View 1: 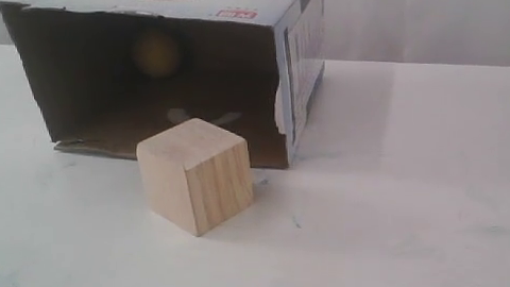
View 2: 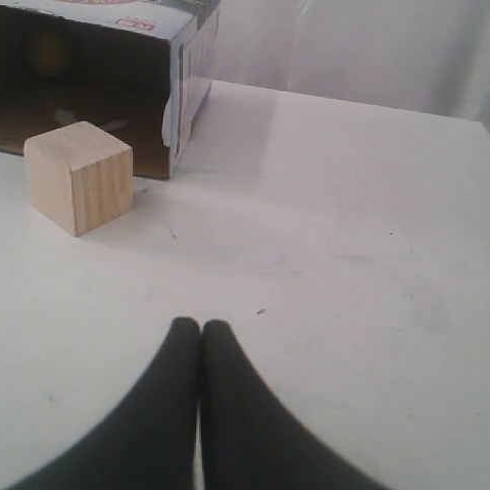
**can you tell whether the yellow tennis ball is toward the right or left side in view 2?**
left

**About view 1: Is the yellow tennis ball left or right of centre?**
left

